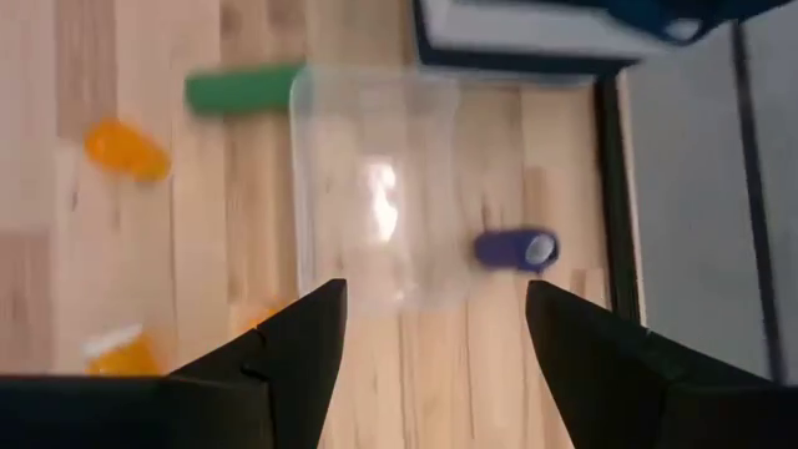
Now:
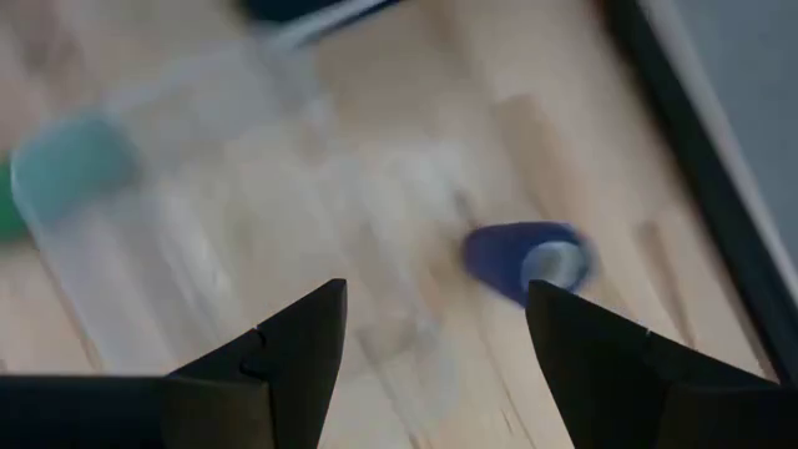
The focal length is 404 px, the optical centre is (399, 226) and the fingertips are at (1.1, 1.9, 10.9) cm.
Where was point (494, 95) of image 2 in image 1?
[525, 162]
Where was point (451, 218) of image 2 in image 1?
[477, 222]
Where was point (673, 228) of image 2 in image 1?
[593, 280]
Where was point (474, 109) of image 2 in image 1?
[512, 165]
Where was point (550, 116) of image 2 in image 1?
[550, 186]
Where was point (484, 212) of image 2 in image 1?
[495, 224]
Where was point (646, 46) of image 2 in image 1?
[612, 168]
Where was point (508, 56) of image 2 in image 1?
[540, 143]
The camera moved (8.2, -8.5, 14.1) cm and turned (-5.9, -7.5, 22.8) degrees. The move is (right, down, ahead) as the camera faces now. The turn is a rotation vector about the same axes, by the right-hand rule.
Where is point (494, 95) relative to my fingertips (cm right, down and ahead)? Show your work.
Same point in image 1: (525, 162)
Lens distortion: small
With the camera's turn undone = (525, 162) rotated by (5.9, 7.5, -22.8) degrees = (542, 57)
Disparity in x = 542 − 494 = 48 px
Pixels from centre = 542 − 399 = 143 px
Depth = (focal length × move right − pixels from centre × move ahead) / disparity = (404 × 8.2 − 143 × 14.1) / 48 = (3312.8 − 2016.3) / 48 = 1296.5 / 48 = 27.0 cm
Right of the camera = (x − centre x) × depth / focal length = (494 − 399) × 27.0 / 404 = 6.3 cm
Down from the camera = (y − centre y) × depth / focal length = (95 − 226) × 27.0 / 404 = -8.8 cm
Offset = (right, down, depth) − fingertips = (6.3, -8.8, 27.0) − (1.1, 1.9, 10.9) = (5.2, -10.7, 16.1) cm
Is that point where the fingertips would close? no
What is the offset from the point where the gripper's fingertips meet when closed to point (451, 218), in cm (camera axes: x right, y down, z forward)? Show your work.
Same point in image 1: (477, 222)
Lens distortion: small
With the camera's turn undone = (477, 222) rotated by (5.9, 7.5, -22.8) degrees = (517, 138)
Disparity in y = 138 − 218 = -80 px
Pixels from centre = 138 − 226 = -88 px
Depth = (focal length × move down − pixels from centre × move ahead) / disparity = (404 × (-8.5) − (-88) × 14.1) / (-80) = (-3434 − (-1240.8)) / (-80) = -2193.2 / (-80) = 27.4 cm
Right of the camera = (x − centre x) × depth / focal length = (451 − 399) × 27.4 / 404 = 3.5 cm
Down from the camera = (y − centre y) × depth / focal length = (218 − 226) × 27.4 / 404 = -0.5 cm
Offset = (right, down, depth) − fingertips = (3.5, -0.5, 27.4) − (1.1, 1.9, 10.9) = (2.4, -2.4, 16.5) cm
Is that point where the fingertips would close? no
